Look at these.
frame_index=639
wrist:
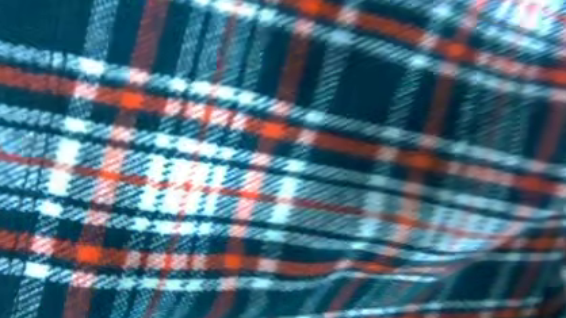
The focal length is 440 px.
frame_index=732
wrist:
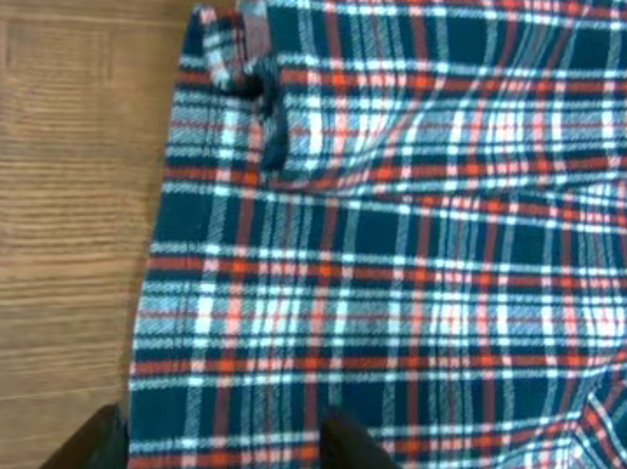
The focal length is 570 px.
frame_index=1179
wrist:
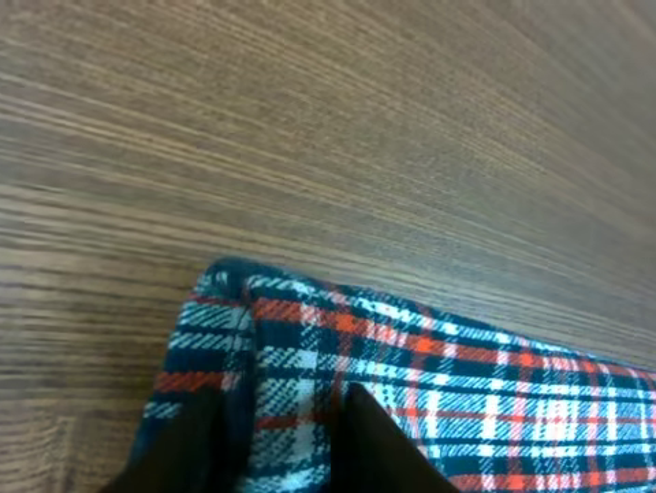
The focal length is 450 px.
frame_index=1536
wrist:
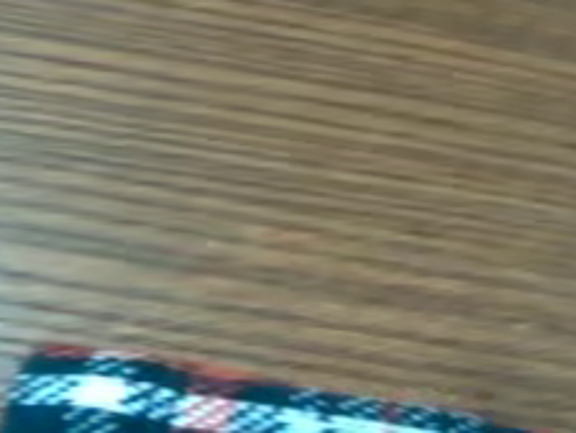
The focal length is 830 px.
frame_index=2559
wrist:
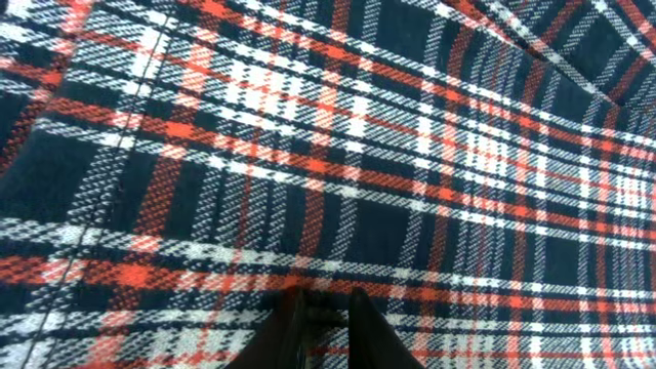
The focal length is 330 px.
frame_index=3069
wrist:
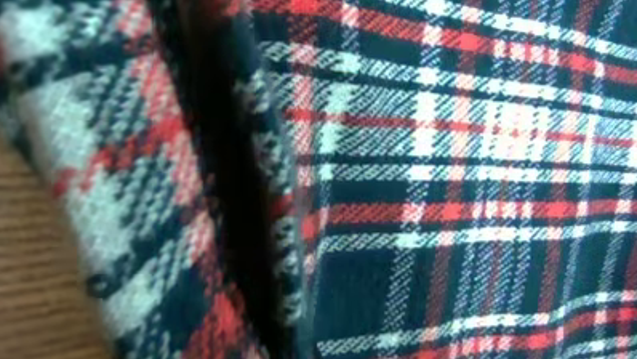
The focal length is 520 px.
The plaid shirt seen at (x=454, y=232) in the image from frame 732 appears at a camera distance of 26.9 cm.
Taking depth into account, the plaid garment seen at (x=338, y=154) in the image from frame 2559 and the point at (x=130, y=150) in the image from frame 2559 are 2.0 cm apart.
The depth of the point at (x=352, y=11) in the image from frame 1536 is 13.7 cm.
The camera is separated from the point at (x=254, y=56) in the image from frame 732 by 21.2 cm.
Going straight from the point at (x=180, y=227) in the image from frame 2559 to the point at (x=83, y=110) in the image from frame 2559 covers 1.2 cm.
